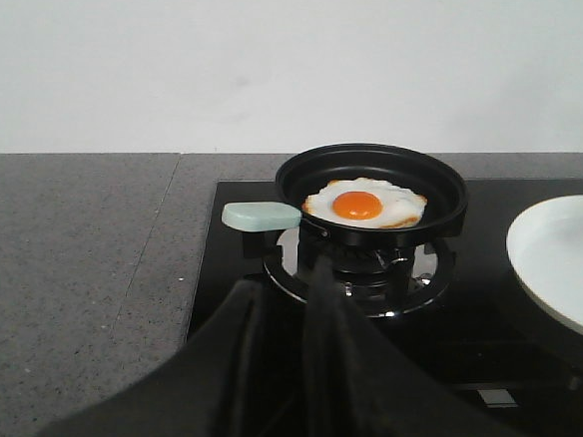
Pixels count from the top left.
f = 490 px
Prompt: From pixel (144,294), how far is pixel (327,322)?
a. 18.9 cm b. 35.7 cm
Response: b

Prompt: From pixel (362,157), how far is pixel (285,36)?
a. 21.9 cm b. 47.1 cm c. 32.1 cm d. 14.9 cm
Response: a

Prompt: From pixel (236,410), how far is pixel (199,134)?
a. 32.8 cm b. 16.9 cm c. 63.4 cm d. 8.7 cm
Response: c

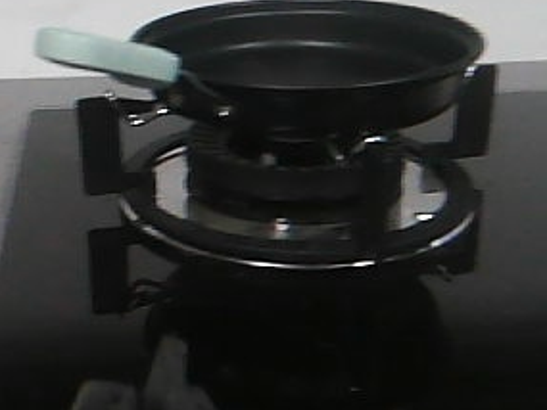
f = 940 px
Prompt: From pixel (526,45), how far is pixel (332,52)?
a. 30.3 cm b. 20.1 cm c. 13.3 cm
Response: a

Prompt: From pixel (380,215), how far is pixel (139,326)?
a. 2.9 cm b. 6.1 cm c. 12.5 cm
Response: c

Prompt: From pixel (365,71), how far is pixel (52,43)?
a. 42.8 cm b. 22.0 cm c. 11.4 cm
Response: b

